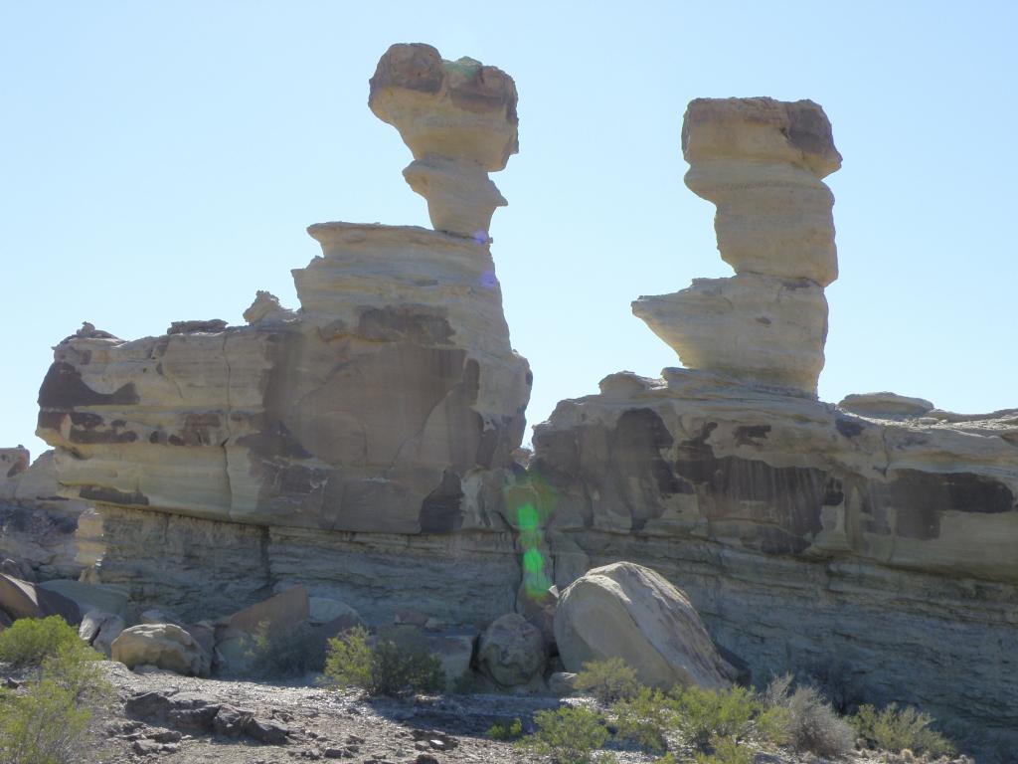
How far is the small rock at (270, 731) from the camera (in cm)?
946.1
